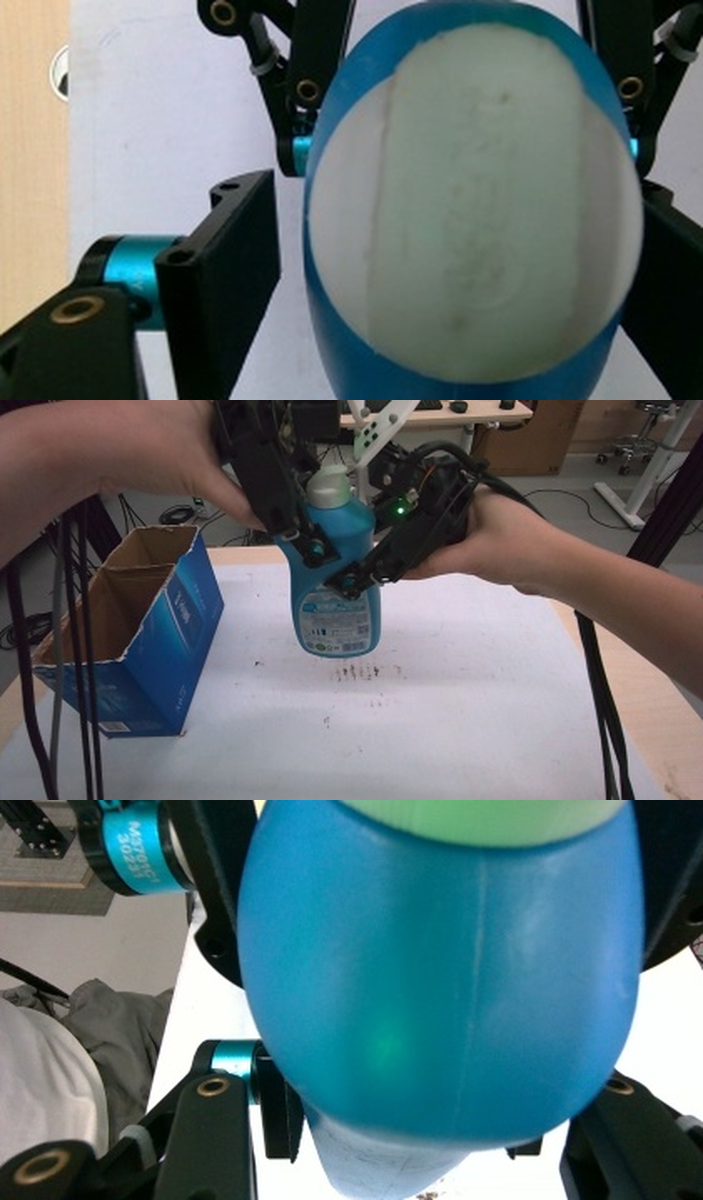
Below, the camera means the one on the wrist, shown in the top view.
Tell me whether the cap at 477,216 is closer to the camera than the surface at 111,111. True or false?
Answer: true
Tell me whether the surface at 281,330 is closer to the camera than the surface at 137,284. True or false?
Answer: false
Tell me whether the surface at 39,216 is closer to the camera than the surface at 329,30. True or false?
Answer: false
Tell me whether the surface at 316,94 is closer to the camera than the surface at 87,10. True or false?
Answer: true
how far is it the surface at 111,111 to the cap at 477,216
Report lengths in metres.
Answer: 0.422
